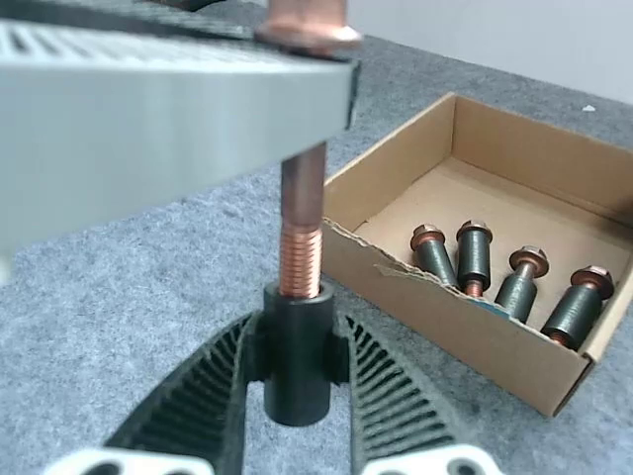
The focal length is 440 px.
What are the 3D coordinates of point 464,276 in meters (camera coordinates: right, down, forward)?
(0.073, 0.021, 0.241)

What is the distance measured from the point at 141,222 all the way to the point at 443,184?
215 millimetres

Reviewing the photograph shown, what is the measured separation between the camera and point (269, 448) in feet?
0.643

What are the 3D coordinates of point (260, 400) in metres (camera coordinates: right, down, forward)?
(-0.032, 0.078, 0.213)

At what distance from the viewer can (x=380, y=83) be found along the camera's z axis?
45.2 centimetres

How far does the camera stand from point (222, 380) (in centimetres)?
9.5

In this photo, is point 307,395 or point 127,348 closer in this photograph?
point 307,395

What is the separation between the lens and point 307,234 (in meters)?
0.105

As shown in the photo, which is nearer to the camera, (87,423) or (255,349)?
(255,349)

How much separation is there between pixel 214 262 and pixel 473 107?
202 mm

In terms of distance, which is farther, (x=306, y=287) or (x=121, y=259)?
(x=121, y=259)

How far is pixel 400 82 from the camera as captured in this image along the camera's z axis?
1.480 ft

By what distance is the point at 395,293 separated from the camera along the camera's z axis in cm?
22.6

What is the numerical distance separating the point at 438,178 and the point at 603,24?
8.32 inches

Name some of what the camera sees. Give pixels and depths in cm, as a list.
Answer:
- sleeve [295, 380]: 11.5 cm

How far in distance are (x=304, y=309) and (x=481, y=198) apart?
0.233 m

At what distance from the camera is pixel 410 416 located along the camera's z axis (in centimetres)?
8.5

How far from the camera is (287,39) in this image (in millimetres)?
93
